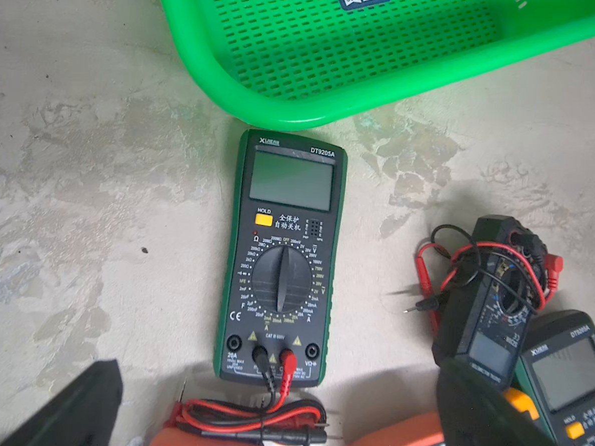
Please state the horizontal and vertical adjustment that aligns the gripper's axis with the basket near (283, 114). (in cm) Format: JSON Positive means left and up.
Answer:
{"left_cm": 0, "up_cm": 4}
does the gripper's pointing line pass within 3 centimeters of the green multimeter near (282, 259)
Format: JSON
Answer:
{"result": false}
